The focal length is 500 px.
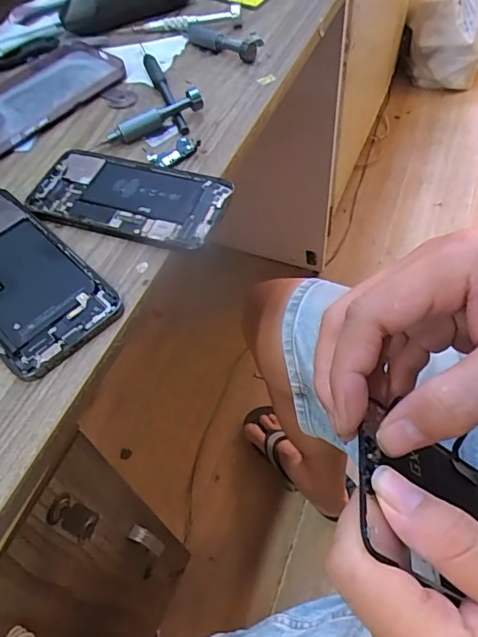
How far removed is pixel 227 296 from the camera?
4.035 feet

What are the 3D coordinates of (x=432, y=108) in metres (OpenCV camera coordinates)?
(0.580, -0.630, 1.489)

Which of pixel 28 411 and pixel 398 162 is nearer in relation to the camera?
pixel 28 411

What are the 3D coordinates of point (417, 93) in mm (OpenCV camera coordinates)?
(532, -670, 1479)

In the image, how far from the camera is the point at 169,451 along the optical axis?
3.540 ft

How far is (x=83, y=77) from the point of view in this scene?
47.7cm

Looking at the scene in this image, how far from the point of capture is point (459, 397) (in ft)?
0.612

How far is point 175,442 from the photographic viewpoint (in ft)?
3.576

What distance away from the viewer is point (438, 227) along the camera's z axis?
52.96 inches

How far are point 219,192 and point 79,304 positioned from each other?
0.130 metres

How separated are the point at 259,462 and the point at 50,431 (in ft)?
2.493

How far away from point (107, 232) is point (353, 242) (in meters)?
1.047

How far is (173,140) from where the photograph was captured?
40.7cm

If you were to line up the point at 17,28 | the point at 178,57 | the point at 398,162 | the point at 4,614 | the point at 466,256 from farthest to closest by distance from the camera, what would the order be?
1. the point at 398,162
2. the point at 17,28
3. the point at 178,57
4. the point at 4,614
5. the point at 466,256

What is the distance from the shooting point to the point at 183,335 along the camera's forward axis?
117.1 centimetres

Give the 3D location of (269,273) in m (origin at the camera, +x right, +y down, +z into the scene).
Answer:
(0.080, -0.117, 1.289)

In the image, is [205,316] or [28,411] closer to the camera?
[28,411]

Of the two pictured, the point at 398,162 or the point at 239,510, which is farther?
the point at 398,162

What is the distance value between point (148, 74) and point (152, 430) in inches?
31.21

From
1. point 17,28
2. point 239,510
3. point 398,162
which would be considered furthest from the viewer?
point 398,162

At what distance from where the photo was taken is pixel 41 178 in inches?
15.74

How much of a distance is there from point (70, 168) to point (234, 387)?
2.654 feet
